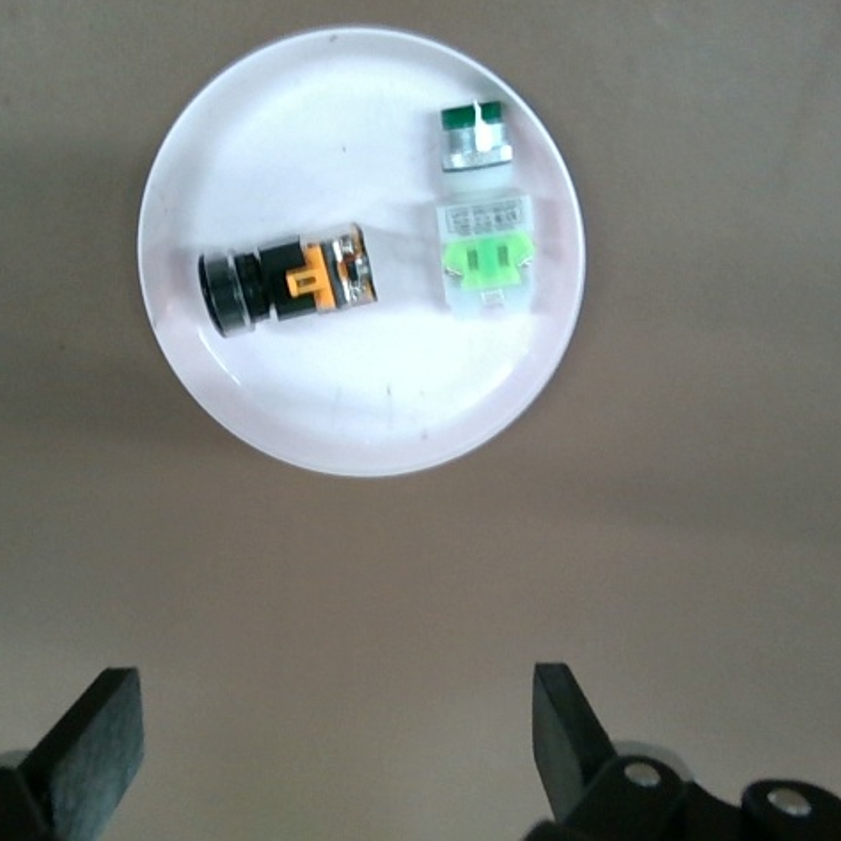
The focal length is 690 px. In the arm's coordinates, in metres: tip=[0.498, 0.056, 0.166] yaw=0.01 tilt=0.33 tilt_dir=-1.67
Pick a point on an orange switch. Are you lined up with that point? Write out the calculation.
Orange switch: pixel (286, 281)
Going straight down, the gripper lands at: (373, 402)
Error right in the image ~ -0.030 m
Error up in the image ~ 0.064 m
Image right, in the arm's axes = (cos(yaw), sin(yaw)) = (cos(0.01), sin(0.01)) = (1.000, 0.010)
Image up, in the arm's axes = (-sin(yaw), cos(yaw)) = (-0.010, 1.000)
Move = error right * image right + error up * image up = -0.030 * (1.000, 0.010) + 0.064 * (-0.010, 1.000) = (-0.031, 0.064) m
New position = tip + move = (0.498, 0.056) + (-0.031, 0.064) = (0.467, 0.120) m
Distance to move = sqrt((-0.031)**2 + 0.064**2) = 0.071 m
Lined up (within 0.02 m)? 0.071 >= 0.02, so no
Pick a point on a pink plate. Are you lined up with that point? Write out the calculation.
Pink plate: pixel (341, 416)
Going straight down, the gripper lands at: (373, 402)
Error right in the image ~ -0.015 m
Error up in the image ~ -0.007 m
Image right, in the arm's axes = (cos(yaw), sin(yaw)) = (cos(0.01), sin(0.01)) = (1.000, 0.010)
Image up, in the arm's axes = (-sin(yaw), cos(yaw)) = (-0.010, 1.000)
Move = error right * image right + error up * image up = -0.015 * (1.000, 0.010) + (-0.007) * (-0.010, 1.000) = (-0.015, -0.007) m
New position = tip + move = (0.498, 0.056) + (-0.015, -0.007) = (0.483, 0.049) m
Distance to move = sqrt((-0.015)**2 + (-0.007)**2) = 0.017 m
Lined up (within 0.02 m)? 0.017 < 0.02, so yes
